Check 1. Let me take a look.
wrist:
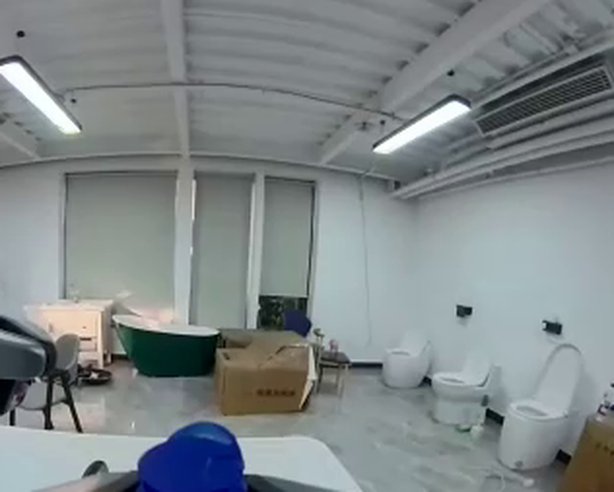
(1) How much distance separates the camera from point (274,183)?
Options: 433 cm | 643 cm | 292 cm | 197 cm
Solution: 433 cm
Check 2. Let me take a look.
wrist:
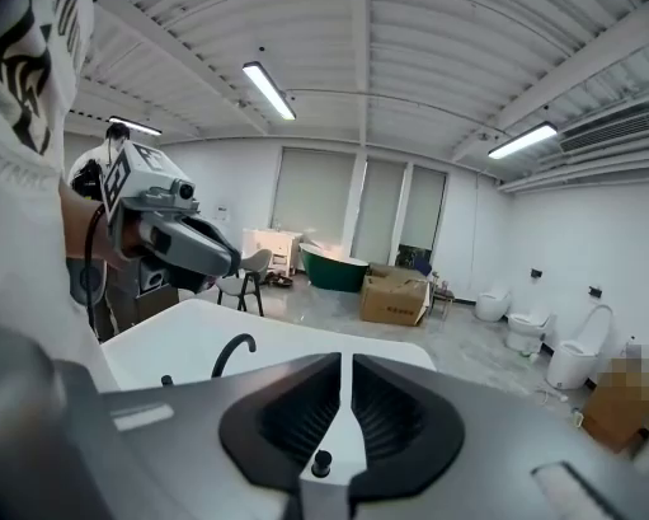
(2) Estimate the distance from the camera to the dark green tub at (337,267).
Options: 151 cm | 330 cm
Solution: 330 cm
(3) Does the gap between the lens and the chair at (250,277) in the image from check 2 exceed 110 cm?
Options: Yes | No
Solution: Yes
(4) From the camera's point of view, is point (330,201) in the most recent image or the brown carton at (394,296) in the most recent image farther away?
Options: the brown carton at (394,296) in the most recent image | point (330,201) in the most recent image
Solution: point (330,201) in the most recent image
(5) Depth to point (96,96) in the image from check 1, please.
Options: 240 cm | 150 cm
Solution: 240 cm
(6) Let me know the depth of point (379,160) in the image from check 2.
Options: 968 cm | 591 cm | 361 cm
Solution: 361 cm
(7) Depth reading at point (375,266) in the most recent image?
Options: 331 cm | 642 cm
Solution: 331 cm
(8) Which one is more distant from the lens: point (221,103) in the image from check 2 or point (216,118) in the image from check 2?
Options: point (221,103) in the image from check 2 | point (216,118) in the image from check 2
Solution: point (216,118) in the image from check 2
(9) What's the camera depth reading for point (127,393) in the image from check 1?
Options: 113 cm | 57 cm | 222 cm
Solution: 222 cm
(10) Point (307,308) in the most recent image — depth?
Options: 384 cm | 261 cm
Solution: 261 cm
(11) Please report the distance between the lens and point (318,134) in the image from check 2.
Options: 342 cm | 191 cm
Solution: 342 cm
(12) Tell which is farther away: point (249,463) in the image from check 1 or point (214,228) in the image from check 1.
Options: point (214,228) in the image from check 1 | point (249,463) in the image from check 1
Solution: point (214,228) in the image from check 1
